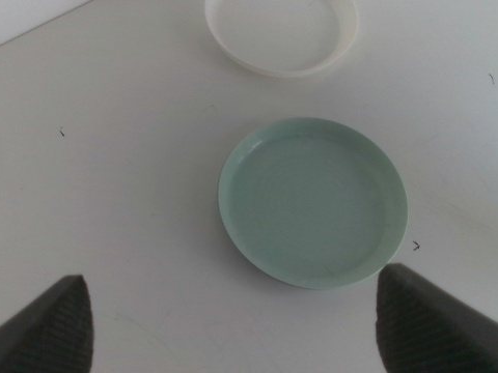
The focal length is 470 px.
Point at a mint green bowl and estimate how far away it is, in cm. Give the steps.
Pixel: (312, 196)
Edges: (228, 160), (398, 246)
Apparent size = √((398 − 228)² + (246 − 160)²) = 191 px
Real size ≈ 18.4 cm
Depth = focal length × real size / apparent size = 470 × 18.4 / 191 = 45.3 cm
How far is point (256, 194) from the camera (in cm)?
48.4
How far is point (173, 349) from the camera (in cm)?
41.4
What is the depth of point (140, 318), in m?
0.425
